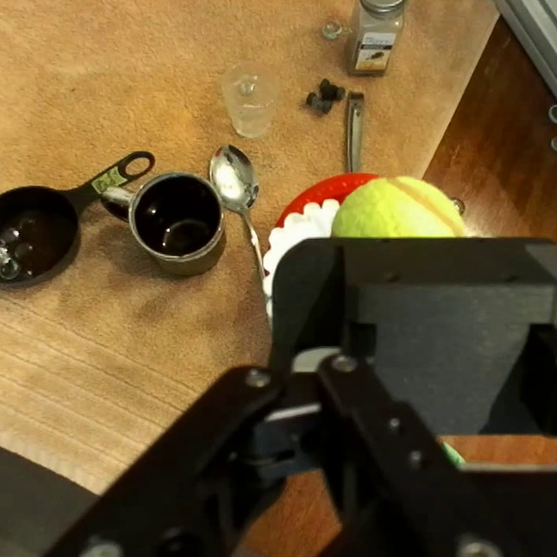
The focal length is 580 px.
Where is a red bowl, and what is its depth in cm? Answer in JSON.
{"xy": [335, 186], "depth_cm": 45.8}
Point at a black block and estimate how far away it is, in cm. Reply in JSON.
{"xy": [453, 314], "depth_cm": 14.5}
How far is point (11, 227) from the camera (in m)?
0.51
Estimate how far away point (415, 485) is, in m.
0.08
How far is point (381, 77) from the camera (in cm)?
60.5
